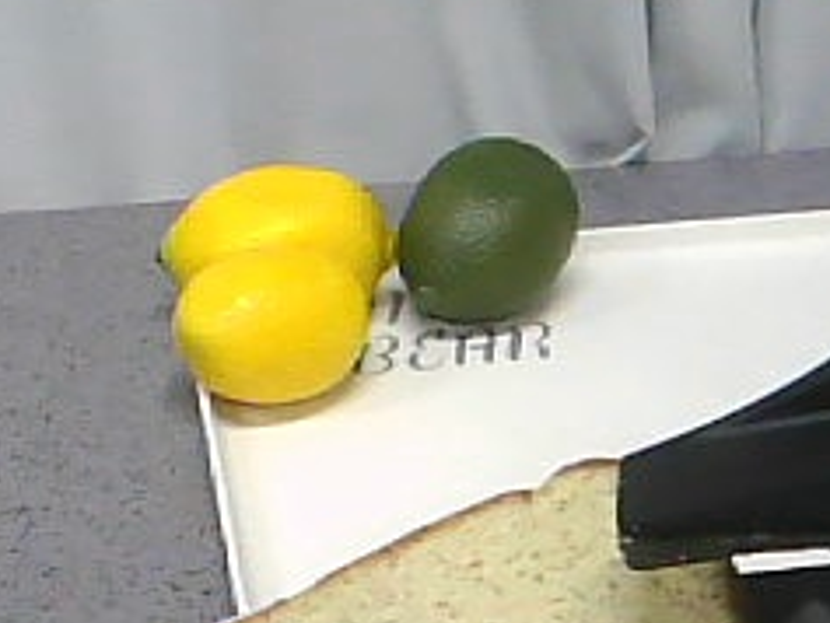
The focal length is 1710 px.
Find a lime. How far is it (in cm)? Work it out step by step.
Location: (492, 229)
Opposite edges: (490, 138), (490, 320)
Size in the image = 320 - 138 = 182 px
Actual size ≈ 7.1 cm
Depth = focal length × actual size / size in the image = 1710 × 7.1 / 182 = 66.7 cm
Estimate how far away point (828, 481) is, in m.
0.32
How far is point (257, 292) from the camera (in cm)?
59.8
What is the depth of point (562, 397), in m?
0.63
